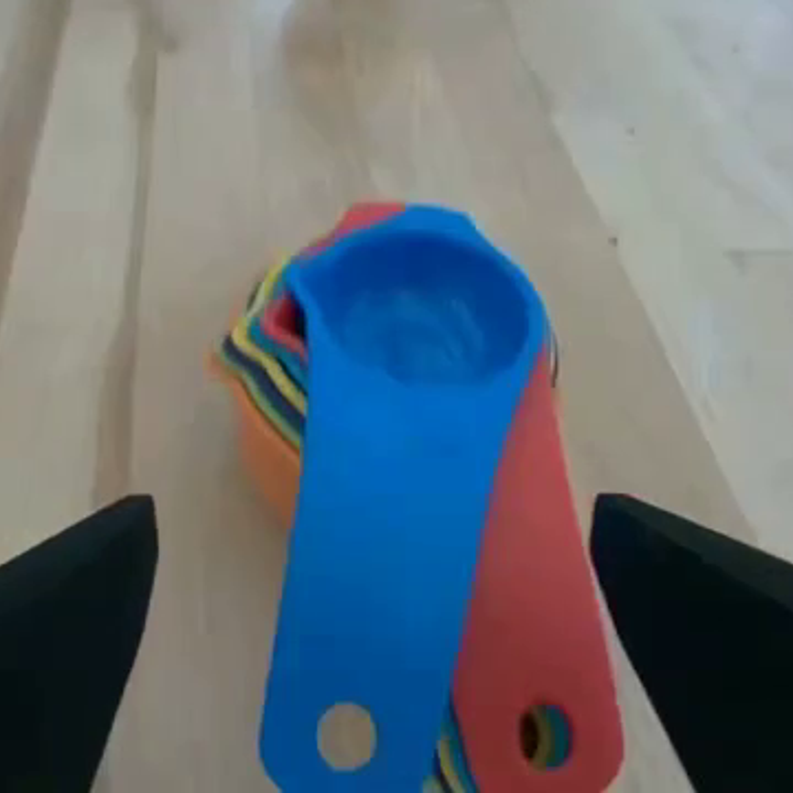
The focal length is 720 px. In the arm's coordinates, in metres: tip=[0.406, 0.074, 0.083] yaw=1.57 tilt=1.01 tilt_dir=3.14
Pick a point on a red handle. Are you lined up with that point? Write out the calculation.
Red handle: pixel (538, 639)
Going straight down, the gripper lands at: (360, 578)
Gap right in the picture ≈ 0.031 m
Gap up in the picture ≈ -0.009 m
Picture right, in the arm's axes = (cos(yaw), sin(yaw)) = (cos(1.57), sin(1.57)) = (0.001, 1.000)
Picture up, in the arm's axes = (-sin(yaw), cos(yaw)) = (-1.000, 0.001)
Move = gap right * picture right + gap up * picture up = 0.031 * (0.001, 1.000) + (-0.009) * (-1.000, 0.001) = (0.009, 0.031) m
Target = tip + move = (0.406, 0.074) + (0.009, 0.031) = (0.415, 0.105) m
Distance to move = sqrt(0.009^2 + 0.031^2) = 0.032 m
Lined up (within 0.02 m)? 0.032 >= 0.02, so no
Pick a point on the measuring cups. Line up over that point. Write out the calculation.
Measuring cups: pixel (399, 419)
Going straight down, the gripper lands at: (360, 578)
Gap right in the picture ≈ 0.009 m
Gap up in the picture ≈ 0.030 m
Picture right, in the arm's axes = (cos(yaw), sin(yaw)) = (cos(1.57), sin(1.57)) = (0.001, 1.000)
Picture up, in the arm's axes = (-sin(yaw), cos(yaw)) = (-1.000, 0.001)
Move = gap right * picture right + gap up * picture up = 0.009 * (0.001, 1.000) + 0.030 * (-1.000, 0.001) = (-0.030, 0.009) m
Target = tip + move = (0.406, 0.074) + (-0.030, 0.009) = (0.376, 0.083) m
Distance to move = sqrt((-0.030)^2 + 0.009^2) = 0.031 m
Lined up to begin with (within 0.02 m)? 0.031 >= 0.02, so no
